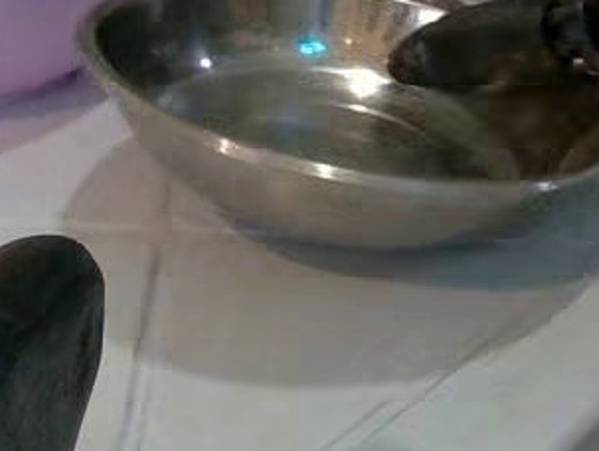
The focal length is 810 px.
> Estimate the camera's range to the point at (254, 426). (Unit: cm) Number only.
17.5
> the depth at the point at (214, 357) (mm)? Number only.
194
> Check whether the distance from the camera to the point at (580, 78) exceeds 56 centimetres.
no
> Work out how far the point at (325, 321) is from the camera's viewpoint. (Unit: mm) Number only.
203
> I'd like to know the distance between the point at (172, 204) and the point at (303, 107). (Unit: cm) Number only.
6.9
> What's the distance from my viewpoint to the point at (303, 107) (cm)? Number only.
29.4
